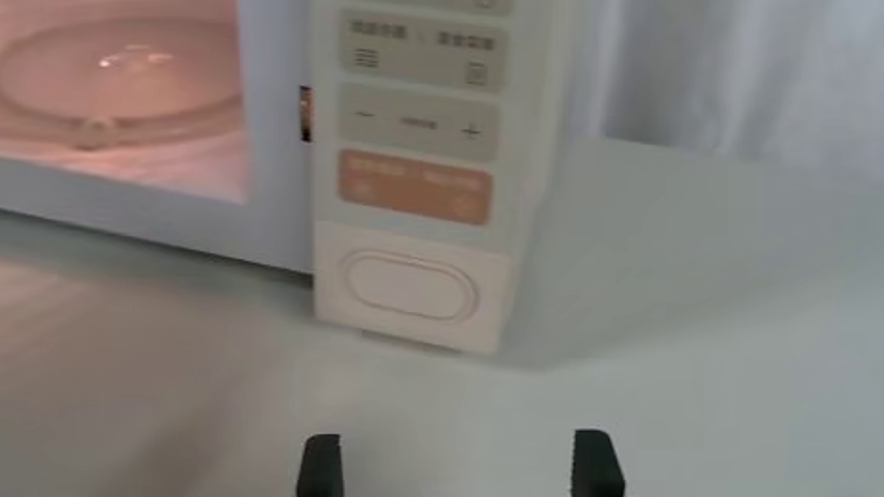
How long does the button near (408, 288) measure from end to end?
5.7 centimeters.

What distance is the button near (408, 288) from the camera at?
30.9 centimeters.

